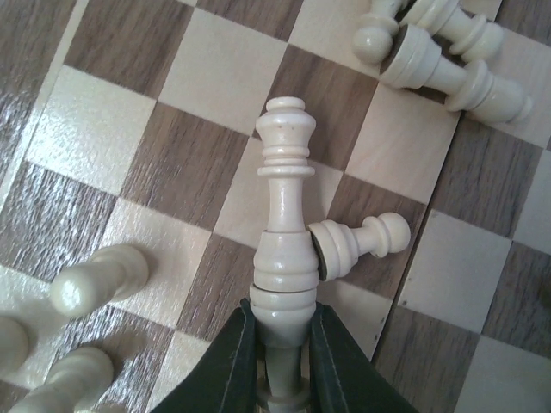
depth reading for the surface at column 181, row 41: 10.0 centimeters.
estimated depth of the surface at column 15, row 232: 9.7 centimeters.
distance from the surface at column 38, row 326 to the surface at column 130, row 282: 3.4 centimeters.
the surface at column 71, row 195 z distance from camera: 9.8 centimeters.
